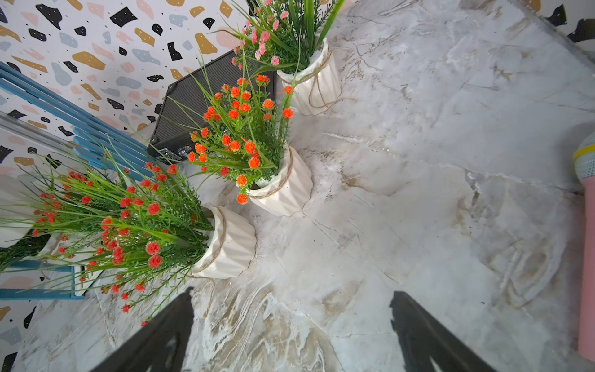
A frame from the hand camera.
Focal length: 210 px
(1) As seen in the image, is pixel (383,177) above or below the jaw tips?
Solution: above
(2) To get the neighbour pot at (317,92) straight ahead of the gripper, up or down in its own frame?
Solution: up
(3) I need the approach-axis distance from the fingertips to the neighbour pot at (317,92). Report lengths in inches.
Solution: 11.5 inches
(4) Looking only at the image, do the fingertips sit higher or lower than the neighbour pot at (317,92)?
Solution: lower
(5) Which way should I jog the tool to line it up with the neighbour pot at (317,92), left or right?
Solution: right
